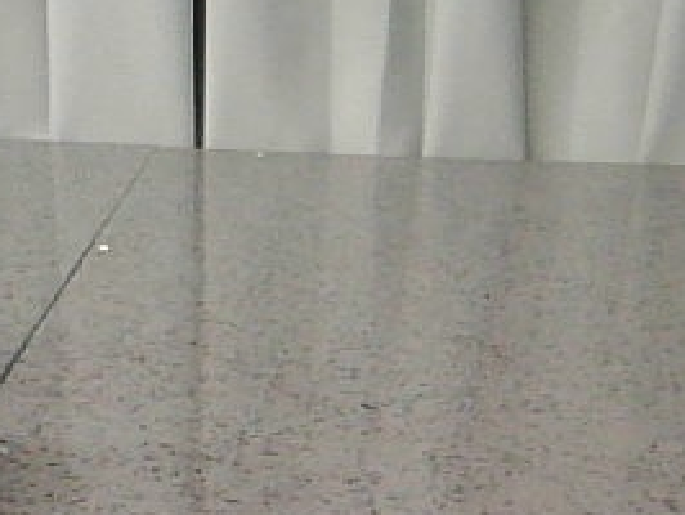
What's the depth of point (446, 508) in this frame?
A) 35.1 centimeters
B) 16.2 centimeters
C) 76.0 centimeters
A)
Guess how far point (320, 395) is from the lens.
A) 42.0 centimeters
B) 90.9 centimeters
A)
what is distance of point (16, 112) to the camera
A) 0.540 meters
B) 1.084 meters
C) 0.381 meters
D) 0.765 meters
D)
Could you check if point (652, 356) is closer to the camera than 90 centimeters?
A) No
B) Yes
B)
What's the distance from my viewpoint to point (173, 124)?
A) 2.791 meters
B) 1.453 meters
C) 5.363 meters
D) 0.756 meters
D)
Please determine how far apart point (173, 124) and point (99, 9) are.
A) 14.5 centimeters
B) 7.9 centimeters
B)
